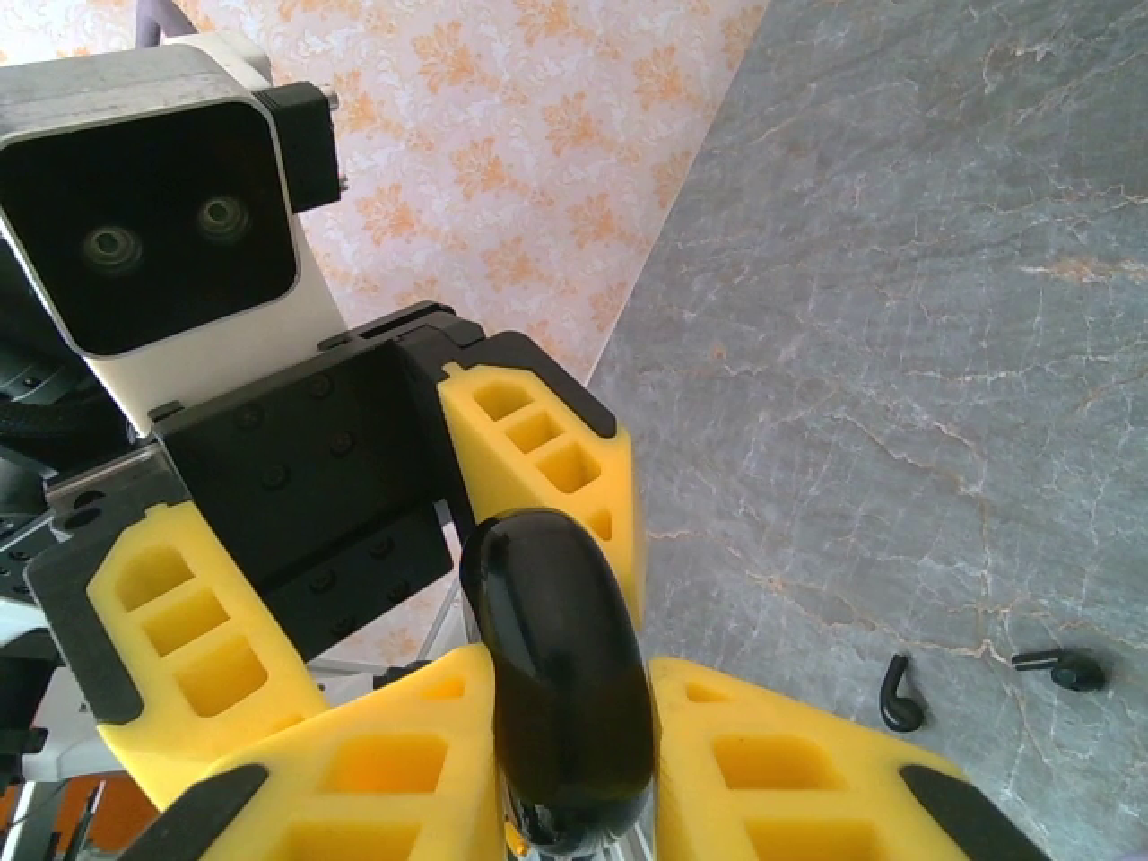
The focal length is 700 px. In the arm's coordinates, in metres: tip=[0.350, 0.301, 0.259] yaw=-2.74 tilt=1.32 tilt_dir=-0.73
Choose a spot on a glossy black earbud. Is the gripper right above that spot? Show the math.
Glossy black earbud: at (903, 713)
Going straight down, the gripper lands at: (583, 688)
Gap right in the picture ≈ -0.118 m (measured in the arm's xy plane; from this camera angle, the point appears right of the landing spot)
Gap up in the picture ≈ 0.048 m (measured in the arm's xy plane; from this camera angle, the point appears below the landing spot)
Picture right, in the arm's axes = (cos(yaw), sin(yaw)) = (cos(-2.74), sin(-2.74)) = (-0.920, -0.391)
Picture up, in the arm's axes = (-sin(yaw), cos(yaw)) = (0.391, -0.920)
Move = gap right × picture right + gap up × picture up = -0.118 × (-0.920, -0.391) + 0.048 × (0.391, -0.920) = (0.127, 0.002) m
New position = tip + move = (0.350, 0.301) + (0.127, 0.002) = (0.477, 0.303) m
Length of the move = √(0.127² + 0.002²) = 0.127 m
Lined up (within 0.02 m)? 0.127 ≥ 0.02, so no
